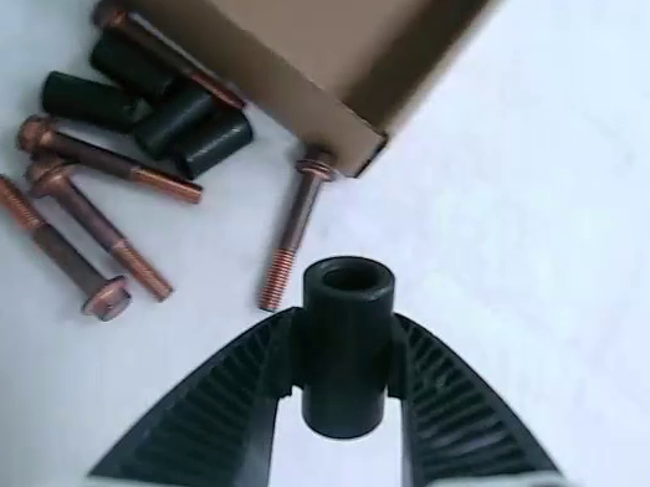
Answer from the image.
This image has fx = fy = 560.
> Is it more than 30 centimeters from the camera to the cardboard box at (265, 56)? (yes/no)
No.
> Please give distance of the cardboard box at (265, 56) from the spot at (240, 153). Tell me briefly.
Around 4.5 centimeters, point to point.
> does the spot at (329, 277) sit further than 10 centimeters away from the lens
(yes/no)
Yes.
> How far into the scene is the spot at (254, 281), counting from the camera? Tell me briefly.
24.4 centimeters from the camera.
